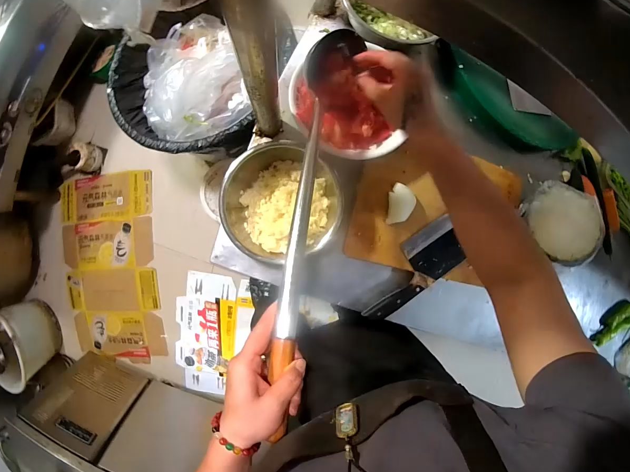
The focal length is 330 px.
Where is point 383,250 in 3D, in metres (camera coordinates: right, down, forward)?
(0.117, 0.025, 0.544)

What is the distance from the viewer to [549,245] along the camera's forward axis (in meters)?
0.490

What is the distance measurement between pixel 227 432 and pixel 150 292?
1293 mm

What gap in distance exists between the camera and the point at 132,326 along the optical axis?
1.380 m

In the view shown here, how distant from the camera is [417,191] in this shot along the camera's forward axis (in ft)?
1.782

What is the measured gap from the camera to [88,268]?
4.258 ft

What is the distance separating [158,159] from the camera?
131.4 cm

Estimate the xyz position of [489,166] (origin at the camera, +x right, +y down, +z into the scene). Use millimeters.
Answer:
(330, -140, 551)

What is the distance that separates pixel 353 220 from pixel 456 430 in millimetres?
394

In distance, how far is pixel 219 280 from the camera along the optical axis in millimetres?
1397

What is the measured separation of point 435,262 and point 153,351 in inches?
56.16

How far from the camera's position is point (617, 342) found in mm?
638

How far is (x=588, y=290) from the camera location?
61.1 centimetres

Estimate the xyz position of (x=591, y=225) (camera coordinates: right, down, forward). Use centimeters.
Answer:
(51.6, -3.2, 44.8)

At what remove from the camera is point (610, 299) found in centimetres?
61.4

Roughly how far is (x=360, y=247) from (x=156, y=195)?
1132 mm
